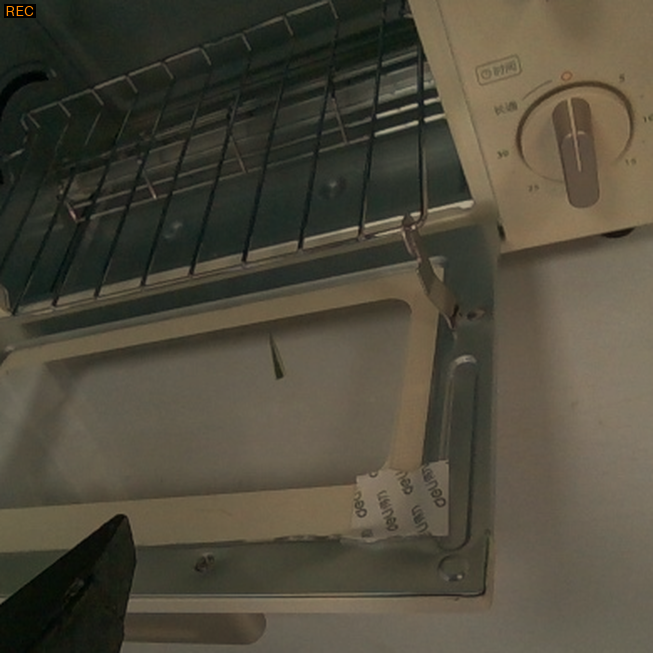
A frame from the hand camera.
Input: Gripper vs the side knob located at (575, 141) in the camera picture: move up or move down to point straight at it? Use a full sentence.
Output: The gripper, to aim squarely at the side knob located at (575, 141), must move in the image up.
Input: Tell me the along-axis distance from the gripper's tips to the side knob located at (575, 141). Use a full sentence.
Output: The forward distance from the fingertips along the gripper's axis to the side knob located at (575, 141) is 14.4 centimeters.
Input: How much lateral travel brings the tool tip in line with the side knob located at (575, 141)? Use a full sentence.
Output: The lateral move that lines the hand up with the side knob located at (575, 141) is 6.6 centimeters to the right.
